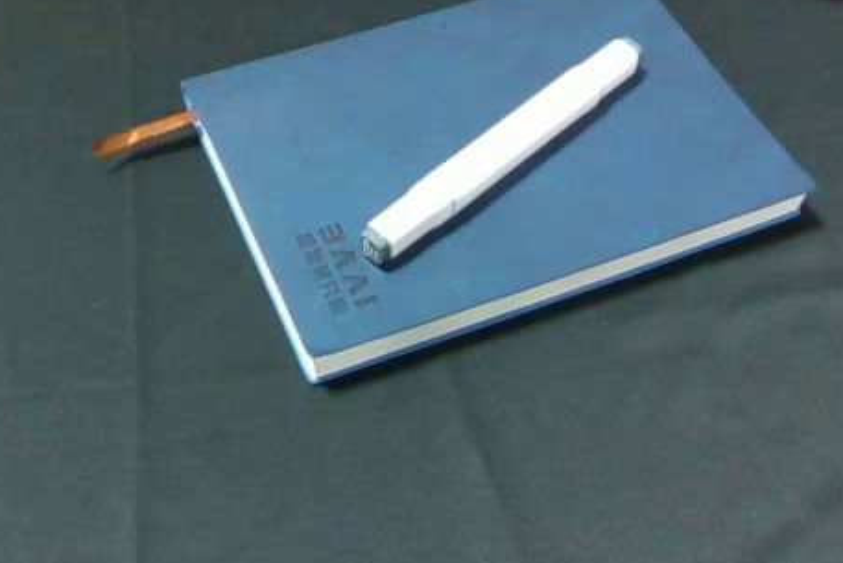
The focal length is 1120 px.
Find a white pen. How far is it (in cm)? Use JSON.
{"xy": [500, 150], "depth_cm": 42.4}
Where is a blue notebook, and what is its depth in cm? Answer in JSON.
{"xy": [698, 137], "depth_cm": 44.1}
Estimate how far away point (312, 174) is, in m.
0.432
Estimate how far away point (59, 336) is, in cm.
41.3
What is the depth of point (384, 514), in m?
0.372
